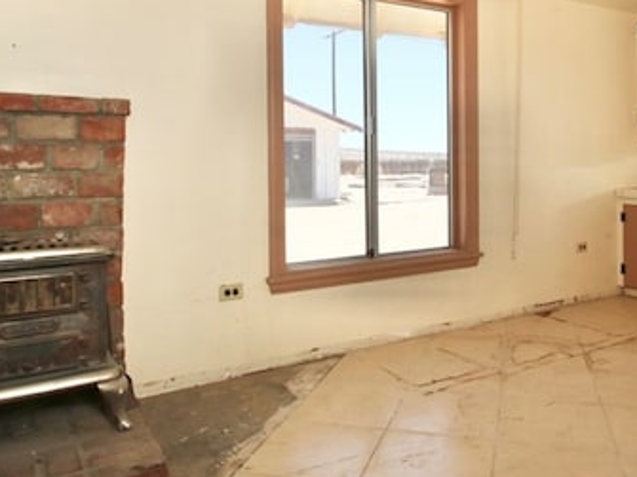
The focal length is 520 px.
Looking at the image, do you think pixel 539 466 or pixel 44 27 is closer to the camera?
pixel 539 466

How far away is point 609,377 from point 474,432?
90cm

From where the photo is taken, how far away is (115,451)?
185 cm

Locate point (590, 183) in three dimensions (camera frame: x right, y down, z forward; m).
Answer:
(2.05, -0.42, 3.73)

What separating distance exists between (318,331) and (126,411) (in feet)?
3.59

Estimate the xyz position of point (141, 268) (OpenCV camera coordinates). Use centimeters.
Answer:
(-77, 12, 244)

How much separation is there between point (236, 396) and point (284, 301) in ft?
1.70

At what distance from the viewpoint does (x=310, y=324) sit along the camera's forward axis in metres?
2.87

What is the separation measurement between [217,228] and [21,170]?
83 cm

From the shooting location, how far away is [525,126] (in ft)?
11.1

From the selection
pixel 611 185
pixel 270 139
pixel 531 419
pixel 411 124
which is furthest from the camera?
pixel 611 185

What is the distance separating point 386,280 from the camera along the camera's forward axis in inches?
120

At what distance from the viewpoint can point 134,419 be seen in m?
2.05

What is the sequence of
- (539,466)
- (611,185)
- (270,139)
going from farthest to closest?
(611,185) → (270,139) → (539,466)

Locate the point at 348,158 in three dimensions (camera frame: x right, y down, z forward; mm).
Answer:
(186, -477, 3028)

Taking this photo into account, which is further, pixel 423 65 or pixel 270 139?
pixel 423 65

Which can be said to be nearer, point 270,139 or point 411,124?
point 270,139

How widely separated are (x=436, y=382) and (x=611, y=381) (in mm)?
823

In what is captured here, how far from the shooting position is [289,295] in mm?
2794

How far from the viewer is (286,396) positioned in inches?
97.1

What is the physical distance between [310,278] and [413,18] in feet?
5.66

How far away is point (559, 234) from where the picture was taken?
363cm

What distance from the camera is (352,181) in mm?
3056
